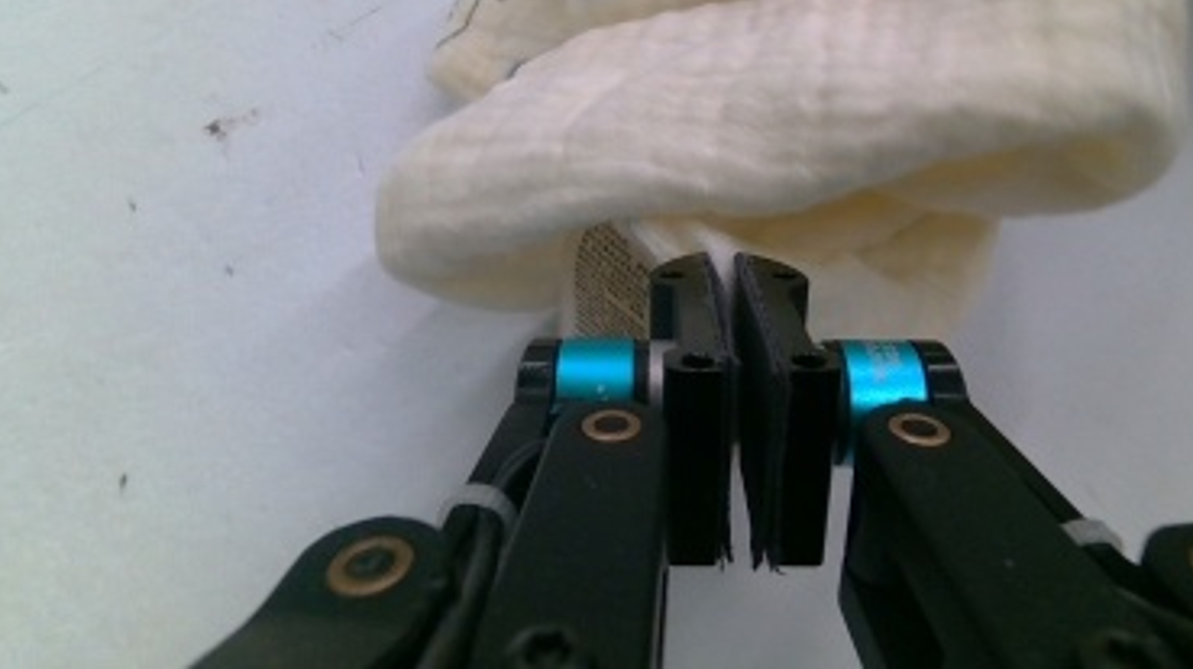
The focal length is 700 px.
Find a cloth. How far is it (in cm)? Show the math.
Pixel: (816, 79)
Edges: (454, 114), (1181, 114)
Apparent size = 1181 - 454 = 727 px
Real size ≈ 11.2 cm
Depth = focal length · real size / apparent size = 700 · 11.2 / 727 = 10.8 cm
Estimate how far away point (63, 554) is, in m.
0.126
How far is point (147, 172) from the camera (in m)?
0.168
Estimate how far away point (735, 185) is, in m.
0.102
